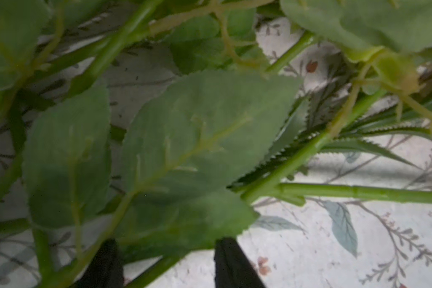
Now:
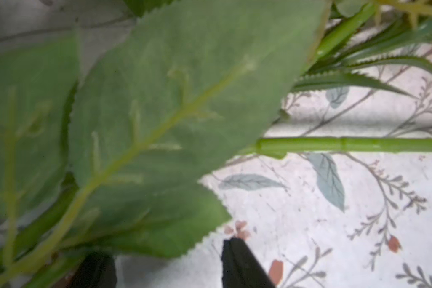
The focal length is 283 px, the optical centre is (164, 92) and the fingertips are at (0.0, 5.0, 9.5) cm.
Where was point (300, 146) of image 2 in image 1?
[317, 191]
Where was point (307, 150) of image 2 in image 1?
[323, 196]
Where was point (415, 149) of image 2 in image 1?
[420, 200]
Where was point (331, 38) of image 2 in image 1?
[356, 111]
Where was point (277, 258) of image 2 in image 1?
out of view
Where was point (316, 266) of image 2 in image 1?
out of view
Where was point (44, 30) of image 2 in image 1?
[111, 85]
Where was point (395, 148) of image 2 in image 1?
[401, 198]
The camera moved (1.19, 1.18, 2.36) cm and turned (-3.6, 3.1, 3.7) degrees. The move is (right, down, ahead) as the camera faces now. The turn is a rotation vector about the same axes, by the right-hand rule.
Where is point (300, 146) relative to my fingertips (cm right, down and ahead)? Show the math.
Same point in image 1: (317, 191)
Lens distortion: small, but non-square pixels can throw off triangulation
Estimated depth ≈ 11.2 cm
Right of the camera = (x - centre x) × depth / focal length = (300 - 164) × 11.2 / 283 = 5.4 cm
Down from the camera = (y - centre y) × depth / focal length = (146 - 92) × 11.2 / 283 = 2.1 cm
Offset = (right, down, depth) - fingertips = (5.4, 2.1, 11.2) - (0.0, 5.0, 9.5) = (5.4, -2.9, 1.7) cm
Is that point where the fingertips would close? no
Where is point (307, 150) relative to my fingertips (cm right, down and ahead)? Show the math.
Same point in image 1: (323, 196)
Lens distortion: small, but non-square pixels can throw off triangulation
Estimated depth ≈ 11.4 cm
Right of the camera = (x - centre x) × depth / focal length = (307 - 164) × 11.4 / 283 = 5.8 cm
Down from the camera = (y - centre y) × depth / focal length = (150 - 92) × 11.4 / 283 = 2.3 cm
Offset = (right, down, depth) - fingertips = (5.8, 2.3, 11.4) - (0.0, 5.0, 9.5) = (5.8, -2.7, 1.9) cm
Is that point where the fingertips would close? no
